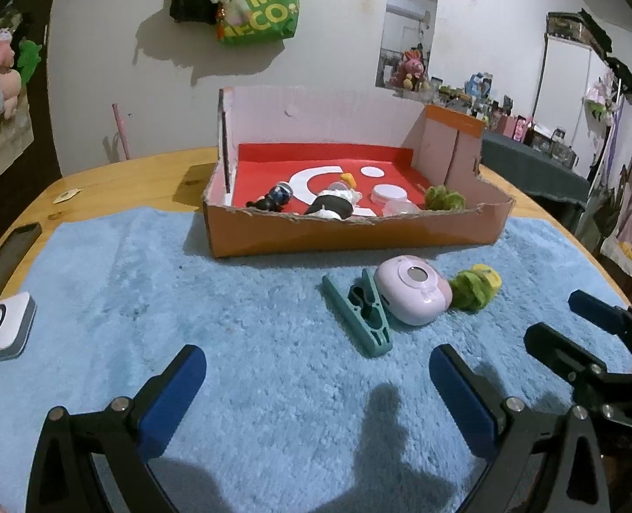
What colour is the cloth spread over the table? Light blue
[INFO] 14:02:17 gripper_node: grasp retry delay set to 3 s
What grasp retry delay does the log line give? The grasp retry delay is 3 s.
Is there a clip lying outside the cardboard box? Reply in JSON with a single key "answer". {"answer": "yes"}
Given the white lid at column 388, row 192 and point column 375, row 356, return the one closer to the camera. point column 375, row 356
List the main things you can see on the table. Open cardboard box, small toys, clip, pink rounded object, towel
